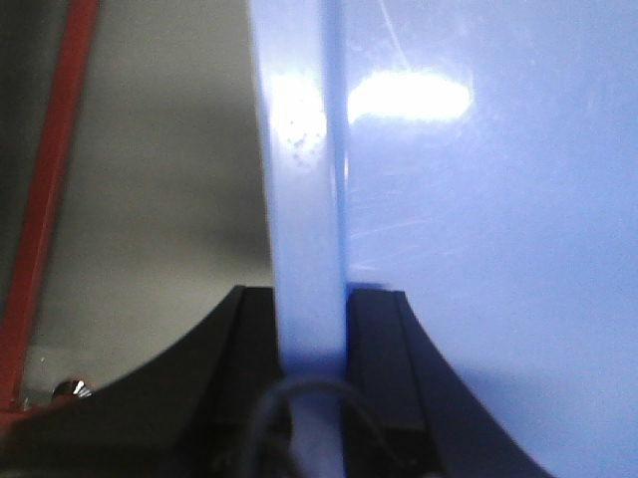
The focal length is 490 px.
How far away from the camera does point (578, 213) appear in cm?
14.0

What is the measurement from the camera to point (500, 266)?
14.3 cm

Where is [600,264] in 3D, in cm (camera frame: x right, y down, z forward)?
(8.6, 1.4, 14.5)

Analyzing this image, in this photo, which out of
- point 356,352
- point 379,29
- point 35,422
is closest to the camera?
point 35,422

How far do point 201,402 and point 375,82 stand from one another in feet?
0.282

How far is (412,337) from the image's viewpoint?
9.5cm

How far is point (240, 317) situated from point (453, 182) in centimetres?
7.0

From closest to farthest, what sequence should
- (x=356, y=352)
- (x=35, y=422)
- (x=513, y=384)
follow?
(x=35, y=422) < (x=356, y=352) < (x=513, y=384)

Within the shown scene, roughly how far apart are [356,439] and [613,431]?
4.77 inches

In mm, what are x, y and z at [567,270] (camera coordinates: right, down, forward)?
(76, 16, 144)

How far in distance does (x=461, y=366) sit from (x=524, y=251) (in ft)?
0.136

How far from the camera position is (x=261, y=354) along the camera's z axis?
8.9cm

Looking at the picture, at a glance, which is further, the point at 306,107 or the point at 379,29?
the point at 379,29

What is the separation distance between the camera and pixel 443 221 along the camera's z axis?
138mm

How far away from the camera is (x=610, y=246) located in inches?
5.69

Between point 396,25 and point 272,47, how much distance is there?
0.058m

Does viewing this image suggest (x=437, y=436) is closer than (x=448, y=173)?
Yes

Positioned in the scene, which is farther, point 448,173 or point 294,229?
point 448,173

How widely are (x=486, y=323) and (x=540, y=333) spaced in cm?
1.7

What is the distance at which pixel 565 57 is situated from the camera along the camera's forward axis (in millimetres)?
127

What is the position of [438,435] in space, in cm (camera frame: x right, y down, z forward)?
(1.8, 3.0, 6.7)

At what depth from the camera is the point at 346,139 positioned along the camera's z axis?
0.129m

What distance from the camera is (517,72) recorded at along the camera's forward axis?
0.126 metres
